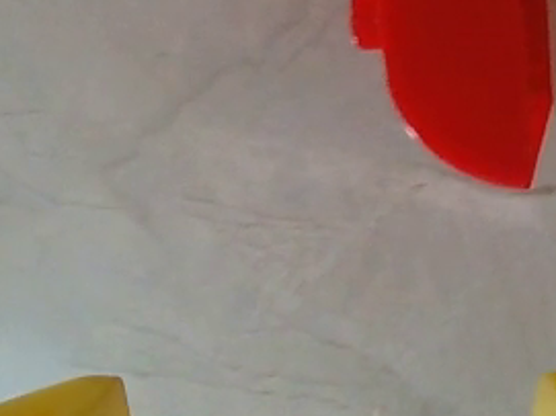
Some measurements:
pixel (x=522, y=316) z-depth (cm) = 16
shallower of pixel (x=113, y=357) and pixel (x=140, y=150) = pixel (x=140, y=150)
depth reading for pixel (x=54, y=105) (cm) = 18
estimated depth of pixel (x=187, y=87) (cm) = 16
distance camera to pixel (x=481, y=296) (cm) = 16
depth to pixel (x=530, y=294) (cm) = 16
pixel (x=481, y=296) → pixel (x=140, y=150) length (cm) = 8
